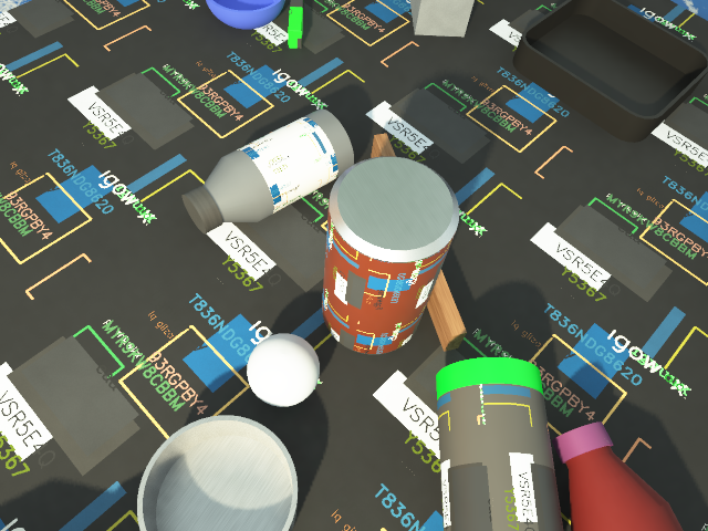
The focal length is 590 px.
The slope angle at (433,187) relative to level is 0°.
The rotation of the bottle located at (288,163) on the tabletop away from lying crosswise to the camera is 38°.
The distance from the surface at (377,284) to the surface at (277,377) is 0.081 m.
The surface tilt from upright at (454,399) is 34°.
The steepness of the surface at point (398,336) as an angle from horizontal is 90°.
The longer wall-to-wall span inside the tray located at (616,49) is 0.133 m.
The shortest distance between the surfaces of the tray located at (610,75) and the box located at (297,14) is 0.193 m.
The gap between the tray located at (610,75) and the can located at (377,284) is 0.239 m.
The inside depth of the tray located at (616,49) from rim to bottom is 0.024 m.
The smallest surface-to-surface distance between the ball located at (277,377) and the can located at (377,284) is 0.021 m.
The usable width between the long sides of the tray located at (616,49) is 0.116 m.
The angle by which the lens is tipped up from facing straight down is 31°.
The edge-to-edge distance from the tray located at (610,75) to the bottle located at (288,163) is 0.205 m.
